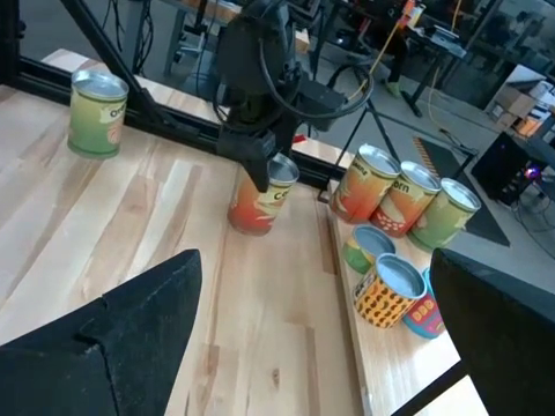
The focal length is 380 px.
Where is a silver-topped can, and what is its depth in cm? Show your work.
Position in the image: (456, 203)
Opposite edges: (427, 246), (465, 187)
Apparent size = √((465 − 427)² + (246 − 187)²) = 70 px
Actual size ≈ 10.5 cm
Distance = focal length × actual size / apparent size = 380 × 10.5 / 70 = 57.0 cm
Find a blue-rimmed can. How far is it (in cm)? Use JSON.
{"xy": [422, 319], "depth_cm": 43.3}
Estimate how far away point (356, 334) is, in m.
0.41
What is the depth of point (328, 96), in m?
0.41
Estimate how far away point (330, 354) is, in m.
0.43
